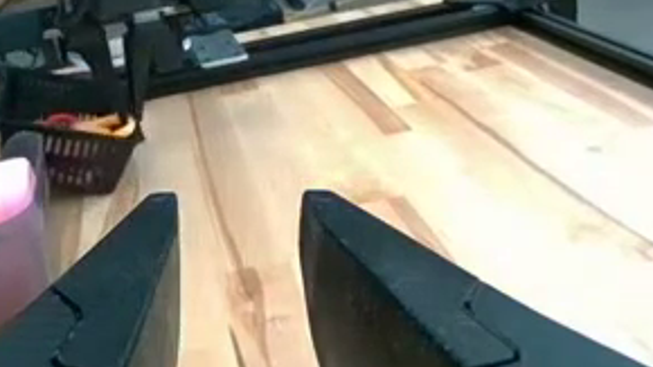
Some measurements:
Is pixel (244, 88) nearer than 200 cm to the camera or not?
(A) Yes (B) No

A

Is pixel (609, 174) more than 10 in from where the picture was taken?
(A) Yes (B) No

A

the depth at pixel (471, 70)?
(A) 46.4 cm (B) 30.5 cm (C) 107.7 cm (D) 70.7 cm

D

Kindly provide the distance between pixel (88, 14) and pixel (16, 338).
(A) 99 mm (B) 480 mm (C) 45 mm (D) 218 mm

B

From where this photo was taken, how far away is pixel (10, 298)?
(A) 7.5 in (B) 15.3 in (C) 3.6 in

B

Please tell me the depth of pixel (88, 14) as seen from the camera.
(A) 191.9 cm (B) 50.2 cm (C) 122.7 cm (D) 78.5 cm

B

